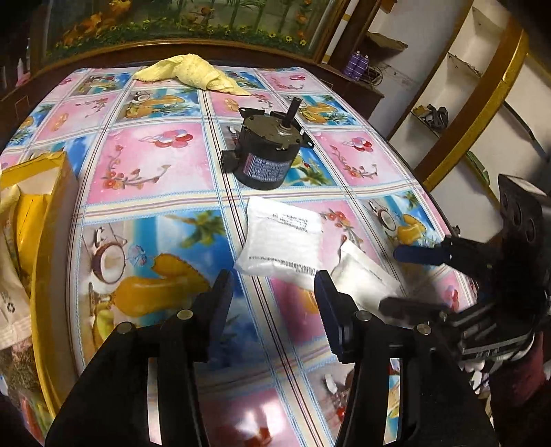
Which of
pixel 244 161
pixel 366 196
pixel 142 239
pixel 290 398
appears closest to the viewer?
pixel 290 398

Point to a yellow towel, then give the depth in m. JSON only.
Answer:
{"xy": [193, 74], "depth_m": 0.282}

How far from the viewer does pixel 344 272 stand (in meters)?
0.180

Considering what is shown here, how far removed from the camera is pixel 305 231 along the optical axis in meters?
0.183

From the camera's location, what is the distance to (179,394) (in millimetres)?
39

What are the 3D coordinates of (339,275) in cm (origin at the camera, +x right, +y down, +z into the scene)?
(5.8, 4.4, 17.6)

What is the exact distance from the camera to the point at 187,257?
0.144 meters

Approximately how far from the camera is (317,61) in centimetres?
106.1

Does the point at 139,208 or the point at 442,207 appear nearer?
the point at 139,208

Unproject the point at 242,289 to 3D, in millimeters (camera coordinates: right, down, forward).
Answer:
(-21, 45, 144)

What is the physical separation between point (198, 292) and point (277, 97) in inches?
15.11

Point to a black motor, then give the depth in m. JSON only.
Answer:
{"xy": [267, 151], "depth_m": 0.166}

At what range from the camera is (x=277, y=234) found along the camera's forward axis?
173 millimetres

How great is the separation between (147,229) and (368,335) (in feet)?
0.521

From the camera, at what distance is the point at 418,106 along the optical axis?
0.889m

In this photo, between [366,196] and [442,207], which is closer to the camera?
[366,196]

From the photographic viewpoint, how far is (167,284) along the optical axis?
0.419ft

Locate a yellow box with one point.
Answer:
(34, 206)

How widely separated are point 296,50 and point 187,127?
1258 mm

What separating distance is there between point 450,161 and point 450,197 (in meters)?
0.230
